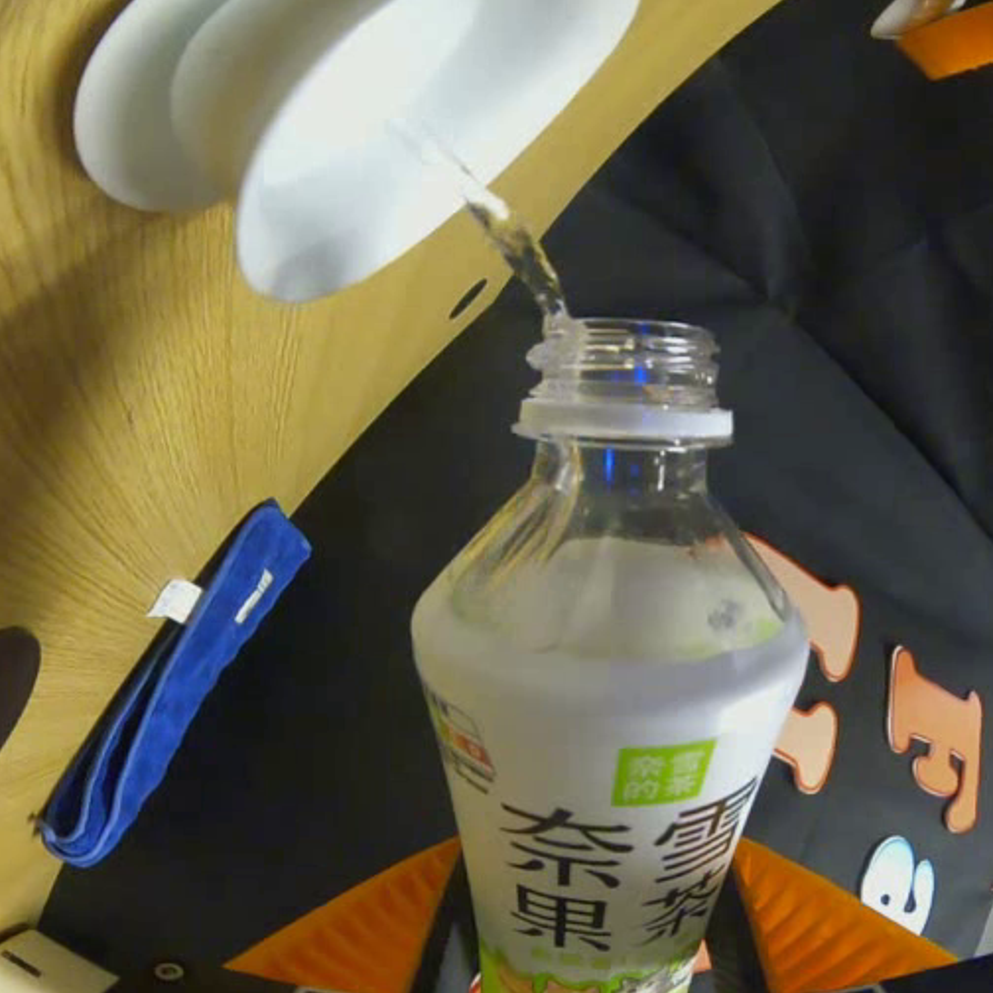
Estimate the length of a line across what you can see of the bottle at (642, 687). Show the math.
Physical size: about 4.6 cm
Edge pixels: (436, 727), (804, 657)
Size in the image = sqrt((804 - 436)^2 + (727 - 657)^2) = 375 px
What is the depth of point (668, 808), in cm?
7.2
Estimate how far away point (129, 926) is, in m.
0.301
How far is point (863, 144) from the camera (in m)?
0.620
